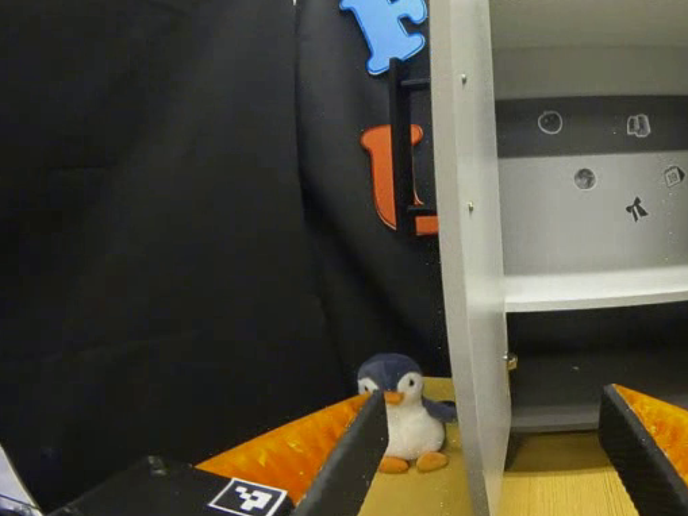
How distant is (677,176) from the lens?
22.61 inches

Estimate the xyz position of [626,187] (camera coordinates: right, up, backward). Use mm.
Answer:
(482, 134, -619)

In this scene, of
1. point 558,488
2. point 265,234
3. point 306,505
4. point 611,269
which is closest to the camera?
point 306,505

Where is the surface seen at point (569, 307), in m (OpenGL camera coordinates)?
(0.264, -0.074, -0.463)

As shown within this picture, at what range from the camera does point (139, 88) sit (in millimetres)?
725

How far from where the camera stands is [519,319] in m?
0.731

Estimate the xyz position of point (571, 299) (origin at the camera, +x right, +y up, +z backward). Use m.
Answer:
(0.265, -0.062, -0.462)

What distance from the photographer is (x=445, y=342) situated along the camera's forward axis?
1.048 m

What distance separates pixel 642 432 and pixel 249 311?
0.923m

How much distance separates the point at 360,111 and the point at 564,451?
3.092 feet

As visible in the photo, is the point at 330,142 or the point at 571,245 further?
the point at 330,142

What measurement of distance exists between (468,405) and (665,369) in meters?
0.505

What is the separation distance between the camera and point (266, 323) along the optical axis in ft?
3.287

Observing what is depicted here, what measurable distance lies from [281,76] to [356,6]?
30.1 centimetres

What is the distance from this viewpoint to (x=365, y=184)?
3.386 feet

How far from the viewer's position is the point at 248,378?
0.962 meters

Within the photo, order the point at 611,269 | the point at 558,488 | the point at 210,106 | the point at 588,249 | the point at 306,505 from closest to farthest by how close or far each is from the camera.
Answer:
the point at 306,505 < the point at 558,488 < the point at 611,269 < the point at 588,249 < the point at 210,106

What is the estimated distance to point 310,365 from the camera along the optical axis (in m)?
1.098

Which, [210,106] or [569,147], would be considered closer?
[569,147]

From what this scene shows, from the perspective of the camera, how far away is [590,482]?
0.478m

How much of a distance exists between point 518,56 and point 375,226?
1.834ft

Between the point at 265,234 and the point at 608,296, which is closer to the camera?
the point at 608,296

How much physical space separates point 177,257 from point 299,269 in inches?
12.85
